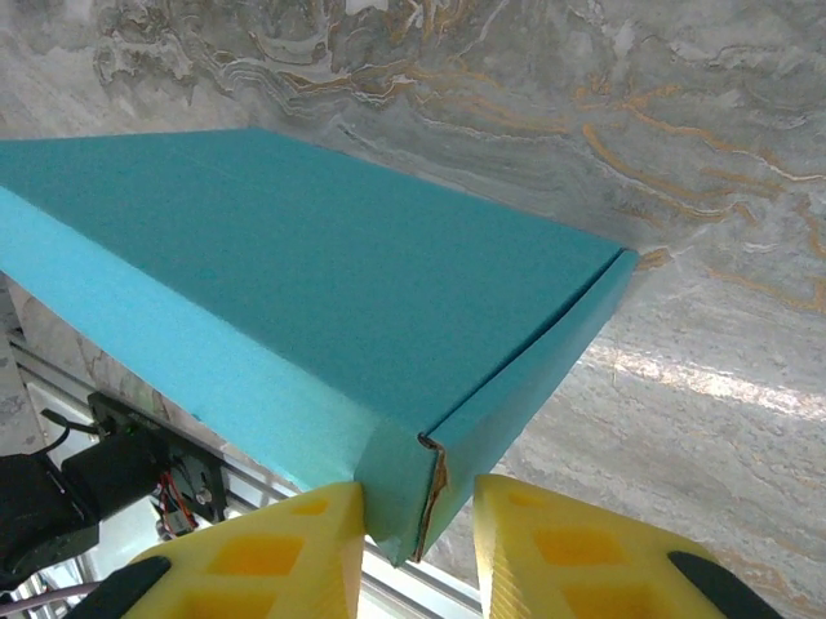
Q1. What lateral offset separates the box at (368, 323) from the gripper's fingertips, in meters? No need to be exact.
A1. Around 0.01 m left.

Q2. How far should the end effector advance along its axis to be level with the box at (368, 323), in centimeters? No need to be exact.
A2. I'd say 2 cm.

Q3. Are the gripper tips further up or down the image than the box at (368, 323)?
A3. The gripper tips are further down in the image.

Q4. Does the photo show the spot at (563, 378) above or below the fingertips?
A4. In the photo, the spot at (563, 378) is above the fingertips.

